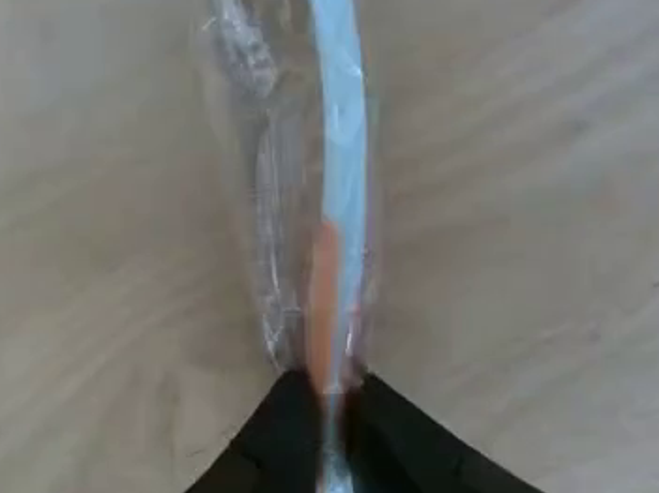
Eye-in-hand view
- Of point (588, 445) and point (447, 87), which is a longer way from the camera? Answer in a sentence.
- That would be point (588, 445).
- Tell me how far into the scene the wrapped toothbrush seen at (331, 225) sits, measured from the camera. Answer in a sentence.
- That's 9.7 cm.
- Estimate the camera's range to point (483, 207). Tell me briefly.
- Close to 9.8 cm.
